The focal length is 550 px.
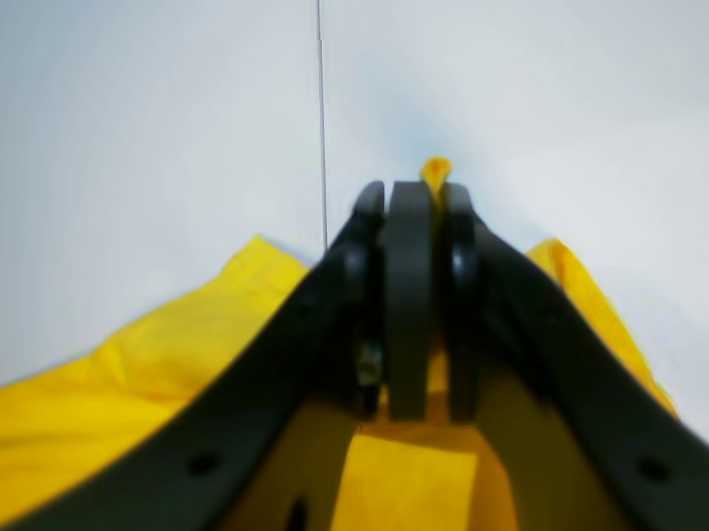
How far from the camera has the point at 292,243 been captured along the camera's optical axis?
256 millimetres

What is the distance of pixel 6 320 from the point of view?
12.02 inches

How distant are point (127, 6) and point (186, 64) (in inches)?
2.83

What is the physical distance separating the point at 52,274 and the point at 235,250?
0.106 metres

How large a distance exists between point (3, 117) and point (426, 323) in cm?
36.2

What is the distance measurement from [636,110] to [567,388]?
0.632 ft

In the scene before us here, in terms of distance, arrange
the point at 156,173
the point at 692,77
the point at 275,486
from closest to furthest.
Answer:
the point at 275,486 → the point at 692,77 → the point at 156,173

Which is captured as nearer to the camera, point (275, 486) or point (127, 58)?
point (275, 486)

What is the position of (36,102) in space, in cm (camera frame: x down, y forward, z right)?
(-9.6, 35.4, -18.6)

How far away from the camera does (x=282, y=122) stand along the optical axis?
281 mm

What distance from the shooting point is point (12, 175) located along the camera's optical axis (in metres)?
0.340

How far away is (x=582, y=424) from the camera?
0.060 m

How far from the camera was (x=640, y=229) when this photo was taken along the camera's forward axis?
0.201 m

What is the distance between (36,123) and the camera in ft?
1.140

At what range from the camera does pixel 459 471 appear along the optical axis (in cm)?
19.6

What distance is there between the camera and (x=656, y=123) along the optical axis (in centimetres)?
21.1

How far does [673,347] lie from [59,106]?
1.141 feet

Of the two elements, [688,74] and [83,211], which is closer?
[688,74]

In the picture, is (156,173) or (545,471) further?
(156,173)

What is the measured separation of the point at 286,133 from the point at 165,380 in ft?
0.418

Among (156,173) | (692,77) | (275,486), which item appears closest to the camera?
(275,486)

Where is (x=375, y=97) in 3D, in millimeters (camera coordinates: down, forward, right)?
(-80, 265, 11)

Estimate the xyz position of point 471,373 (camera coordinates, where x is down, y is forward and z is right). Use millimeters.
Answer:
(19, 95, 21)
